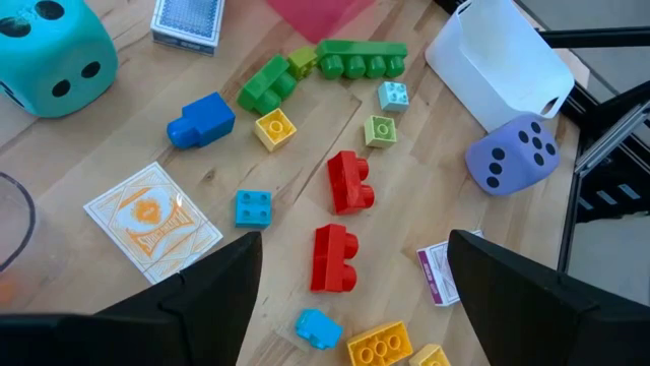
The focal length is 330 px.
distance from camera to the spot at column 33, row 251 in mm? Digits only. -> 253
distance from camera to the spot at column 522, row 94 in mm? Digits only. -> 517
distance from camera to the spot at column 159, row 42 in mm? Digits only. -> 346
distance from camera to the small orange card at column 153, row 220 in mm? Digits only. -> 275
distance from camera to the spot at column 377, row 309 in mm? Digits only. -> 345
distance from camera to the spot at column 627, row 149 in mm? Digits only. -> 604
